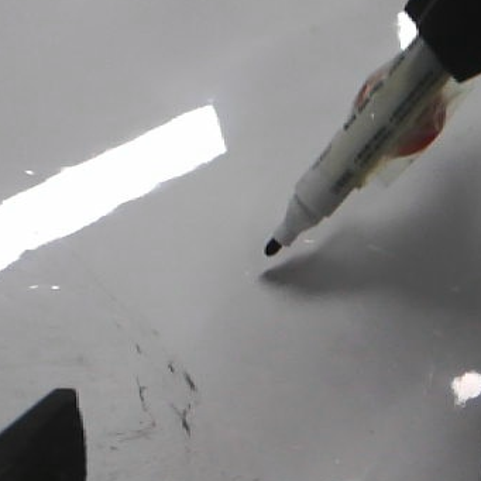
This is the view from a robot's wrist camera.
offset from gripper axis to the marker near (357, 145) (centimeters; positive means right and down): (2.3, -2.6)
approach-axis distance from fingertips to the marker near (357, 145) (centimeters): 11.0
